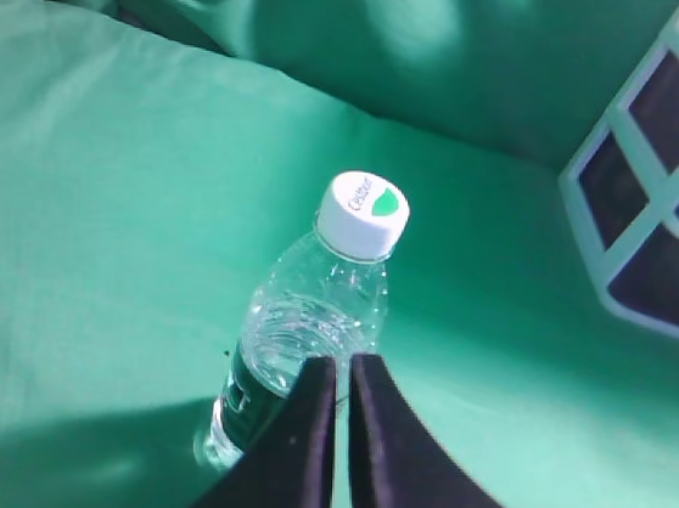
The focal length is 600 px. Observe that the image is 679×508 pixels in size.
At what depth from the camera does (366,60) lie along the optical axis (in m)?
0.650

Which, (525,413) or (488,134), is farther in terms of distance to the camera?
(488,134)

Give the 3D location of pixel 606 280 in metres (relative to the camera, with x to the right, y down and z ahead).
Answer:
(0.244, 0.024, 0.553)

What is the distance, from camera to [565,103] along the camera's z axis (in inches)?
26.17

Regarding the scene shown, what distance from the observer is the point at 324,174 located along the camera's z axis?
56.2 centimetres

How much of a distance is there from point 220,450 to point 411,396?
137 millimetres

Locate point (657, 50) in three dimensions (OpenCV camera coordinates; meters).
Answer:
(0.315, -0.202, 0.598)

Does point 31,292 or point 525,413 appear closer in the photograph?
point 31,292

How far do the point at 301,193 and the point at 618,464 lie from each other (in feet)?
1.046

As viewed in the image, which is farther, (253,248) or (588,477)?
(253,248)

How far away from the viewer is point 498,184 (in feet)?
2.152

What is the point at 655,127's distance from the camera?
1.847 ft

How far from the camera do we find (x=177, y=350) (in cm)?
36.9

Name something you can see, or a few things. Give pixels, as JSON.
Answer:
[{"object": "water bottle", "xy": [295, 337]}]

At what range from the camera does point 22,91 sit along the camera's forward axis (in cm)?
51.0

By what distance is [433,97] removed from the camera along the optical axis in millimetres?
671

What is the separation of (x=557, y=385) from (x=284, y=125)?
351mm

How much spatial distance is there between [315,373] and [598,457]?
0.371 m
